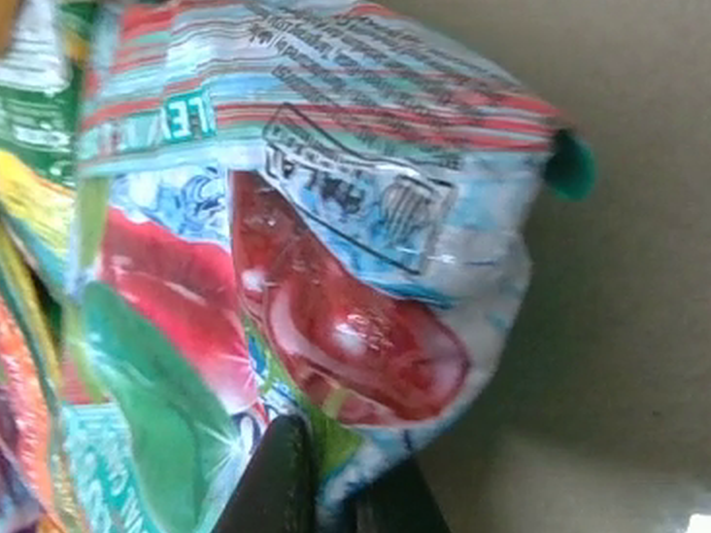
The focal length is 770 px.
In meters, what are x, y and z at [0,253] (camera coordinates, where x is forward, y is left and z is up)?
(0.216, 0.102, 0.004)

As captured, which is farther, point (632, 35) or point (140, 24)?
point (140, 24)

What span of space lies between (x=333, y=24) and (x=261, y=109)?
1.4 centimetres

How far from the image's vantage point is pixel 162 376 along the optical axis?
120mm

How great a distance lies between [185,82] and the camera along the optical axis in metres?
0.103

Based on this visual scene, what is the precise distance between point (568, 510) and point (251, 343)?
46 millimetres

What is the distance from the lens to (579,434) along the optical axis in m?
0.097

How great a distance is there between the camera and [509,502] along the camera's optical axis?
4.35 inches

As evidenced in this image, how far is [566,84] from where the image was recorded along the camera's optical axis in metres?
0.084

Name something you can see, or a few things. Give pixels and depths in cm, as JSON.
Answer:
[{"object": "teal packet", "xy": [327, 224], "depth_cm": 7.8}]

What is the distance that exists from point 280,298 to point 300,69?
0.027 meters

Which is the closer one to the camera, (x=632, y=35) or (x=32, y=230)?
(x=632, y=35)

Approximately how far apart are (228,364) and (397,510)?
37 millimetres

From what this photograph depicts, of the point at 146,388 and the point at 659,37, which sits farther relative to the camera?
the point at 146,388

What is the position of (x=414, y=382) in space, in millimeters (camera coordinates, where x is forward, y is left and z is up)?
(74, -6, -11)

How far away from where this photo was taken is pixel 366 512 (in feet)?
0.244

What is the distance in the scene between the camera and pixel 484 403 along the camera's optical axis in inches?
4.29

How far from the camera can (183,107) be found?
0.102m
